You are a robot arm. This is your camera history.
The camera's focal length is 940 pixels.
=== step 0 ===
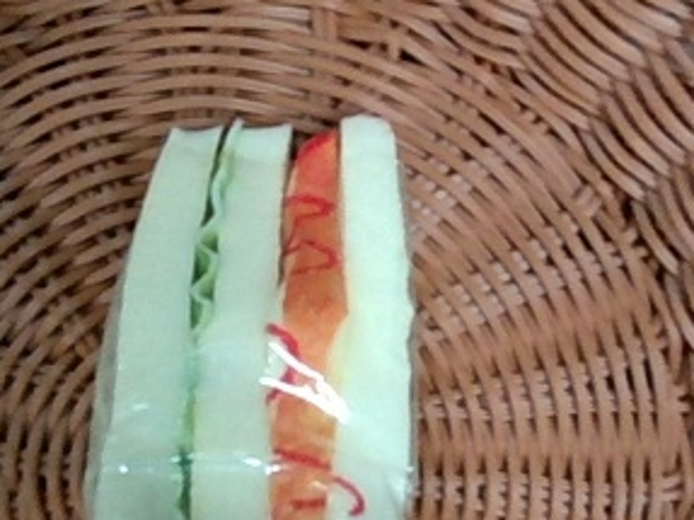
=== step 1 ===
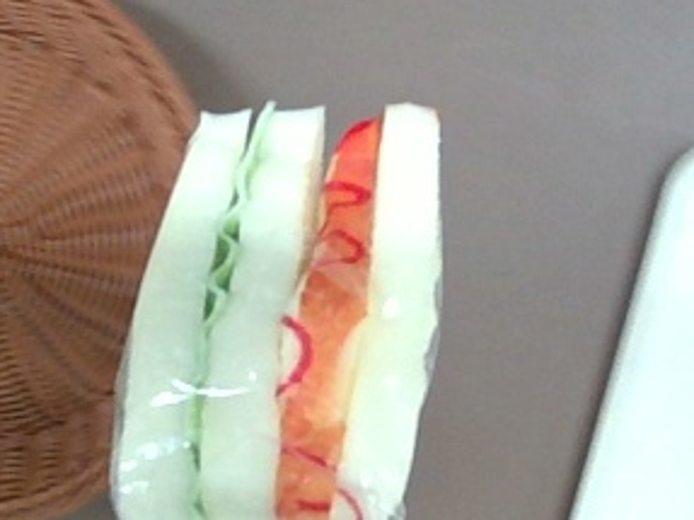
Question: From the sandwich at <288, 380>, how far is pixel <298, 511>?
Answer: 0.021 metres

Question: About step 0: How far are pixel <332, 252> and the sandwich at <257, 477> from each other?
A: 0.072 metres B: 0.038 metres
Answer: B: 0.038 metres

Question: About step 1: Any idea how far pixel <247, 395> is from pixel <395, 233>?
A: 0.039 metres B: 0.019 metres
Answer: A: 0.039 metres

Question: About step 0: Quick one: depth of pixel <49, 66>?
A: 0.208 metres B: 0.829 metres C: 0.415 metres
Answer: A: 0.208 metres

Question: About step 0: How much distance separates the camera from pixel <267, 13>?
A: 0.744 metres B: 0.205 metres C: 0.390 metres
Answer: B: 0.205 metres

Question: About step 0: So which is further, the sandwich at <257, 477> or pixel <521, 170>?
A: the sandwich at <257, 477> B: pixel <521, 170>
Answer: B: pixel <521, 170>

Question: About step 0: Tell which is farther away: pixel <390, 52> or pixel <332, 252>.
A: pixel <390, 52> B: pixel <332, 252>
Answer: A: pixel <390, 52>

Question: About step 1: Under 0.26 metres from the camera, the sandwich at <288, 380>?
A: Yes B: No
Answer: A: Yes

